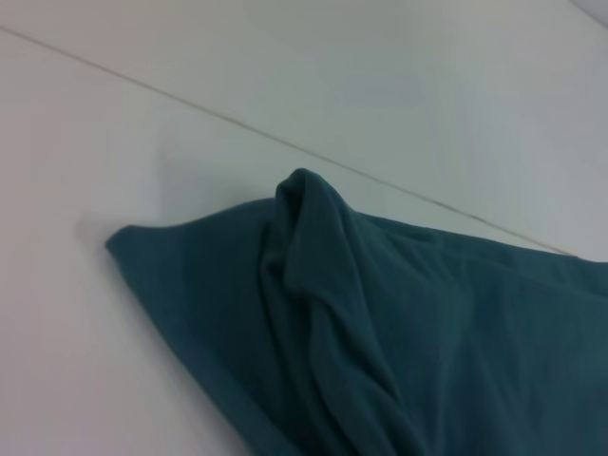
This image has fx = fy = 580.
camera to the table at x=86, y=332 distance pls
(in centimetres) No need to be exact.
20 cm from the camera.
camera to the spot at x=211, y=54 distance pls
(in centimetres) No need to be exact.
32 cm from the camera.
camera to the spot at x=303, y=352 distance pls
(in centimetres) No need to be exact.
23 cm from the camera.
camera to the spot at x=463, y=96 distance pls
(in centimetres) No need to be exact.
48 cm from the camera.
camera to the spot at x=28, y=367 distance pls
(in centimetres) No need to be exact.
18 cm from the camera.
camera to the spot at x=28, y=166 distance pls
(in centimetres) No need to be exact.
22 cm from the camera.
